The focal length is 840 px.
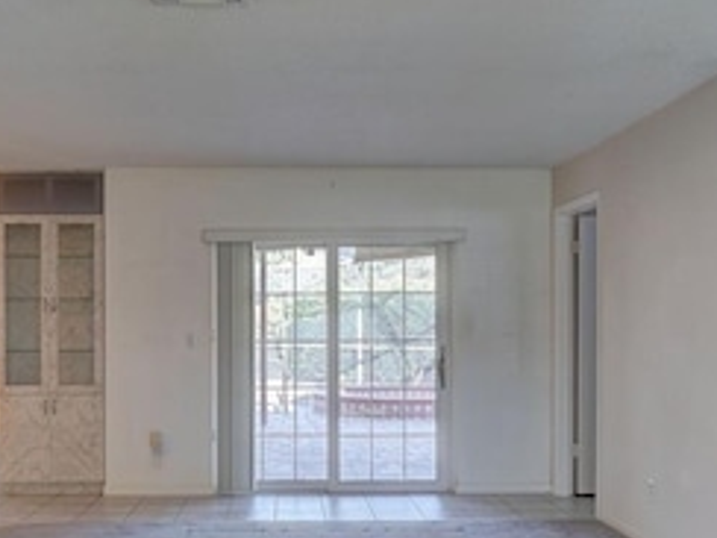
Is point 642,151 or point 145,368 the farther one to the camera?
point 145,368

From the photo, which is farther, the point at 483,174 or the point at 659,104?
the point at 483,174

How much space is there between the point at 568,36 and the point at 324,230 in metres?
3.06

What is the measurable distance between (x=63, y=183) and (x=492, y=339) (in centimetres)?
348

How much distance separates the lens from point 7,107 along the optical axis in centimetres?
441

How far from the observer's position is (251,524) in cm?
530

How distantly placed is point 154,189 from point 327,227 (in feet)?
4.39

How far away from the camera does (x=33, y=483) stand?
619cm

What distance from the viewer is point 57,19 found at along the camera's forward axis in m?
3.18

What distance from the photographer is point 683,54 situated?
3845 mm

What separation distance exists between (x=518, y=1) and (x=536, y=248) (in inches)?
139

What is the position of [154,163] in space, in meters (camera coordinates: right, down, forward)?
(-1.50, -0.75, 6.05)

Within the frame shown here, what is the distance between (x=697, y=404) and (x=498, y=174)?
8.73 ft

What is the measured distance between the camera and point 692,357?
443 centimetres

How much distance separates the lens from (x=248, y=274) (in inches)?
250

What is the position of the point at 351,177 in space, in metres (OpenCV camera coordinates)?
(-0.08, -0.67, 6.38)

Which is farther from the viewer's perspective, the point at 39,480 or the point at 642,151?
the point at 39,480

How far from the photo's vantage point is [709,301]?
4259mm

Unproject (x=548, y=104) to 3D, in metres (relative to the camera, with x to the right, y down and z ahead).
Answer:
(0.99, -0.86, 4.62)

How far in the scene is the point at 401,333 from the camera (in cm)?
643

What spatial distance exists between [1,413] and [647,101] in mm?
4972
